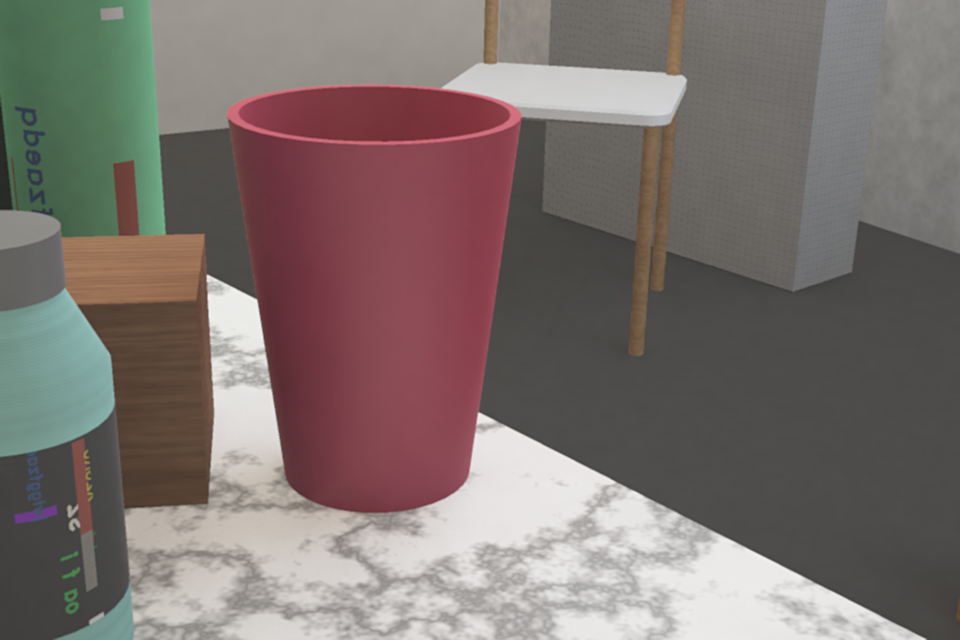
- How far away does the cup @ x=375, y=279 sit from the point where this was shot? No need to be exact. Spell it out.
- thirty-three centimetres
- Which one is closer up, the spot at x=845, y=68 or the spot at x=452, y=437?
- the spot at x=452, y=437
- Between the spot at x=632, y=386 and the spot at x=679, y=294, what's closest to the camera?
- the spot at x=632, y=386
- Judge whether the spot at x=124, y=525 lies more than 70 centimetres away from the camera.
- no
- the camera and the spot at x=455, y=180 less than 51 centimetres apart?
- yes
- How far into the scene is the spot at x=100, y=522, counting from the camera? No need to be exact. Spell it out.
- twenty-eight centimetres
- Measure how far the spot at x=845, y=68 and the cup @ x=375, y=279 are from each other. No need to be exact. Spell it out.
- two hundred forty-eight centimetres
